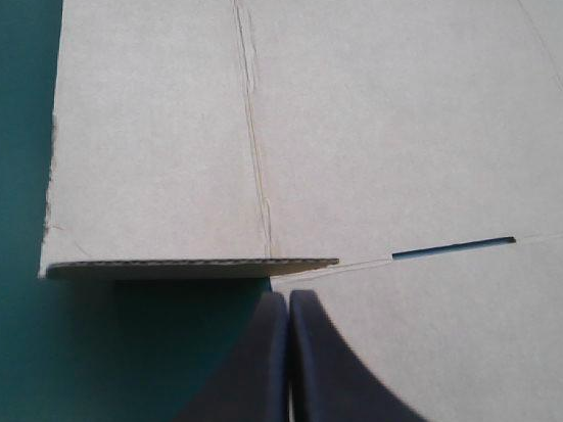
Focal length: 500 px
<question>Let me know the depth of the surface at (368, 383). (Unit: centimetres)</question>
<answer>roughly 7.9 cm</answer>
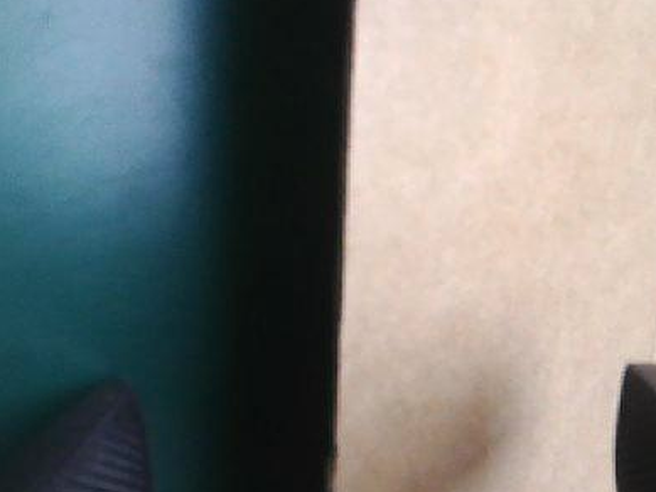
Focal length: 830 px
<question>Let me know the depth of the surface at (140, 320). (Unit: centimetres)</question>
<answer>roughly 12.1 cm</answer>
